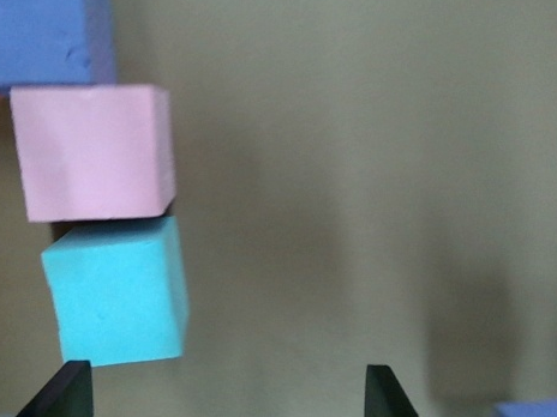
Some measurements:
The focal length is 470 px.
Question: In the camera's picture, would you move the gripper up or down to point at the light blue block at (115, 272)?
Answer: up

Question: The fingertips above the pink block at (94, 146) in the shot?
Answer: no

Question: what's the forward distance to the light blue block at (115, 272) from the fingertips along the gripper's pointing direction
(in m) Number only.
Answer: 0.048

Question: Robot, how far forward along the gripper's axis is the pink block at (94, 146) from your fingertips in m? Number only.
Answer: 0.046

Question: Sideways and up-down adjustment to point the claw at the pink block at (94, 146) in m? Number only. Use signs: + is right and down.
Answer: [-0.062, -0.087]

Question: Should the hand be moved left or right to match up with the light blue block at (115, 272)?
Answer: left

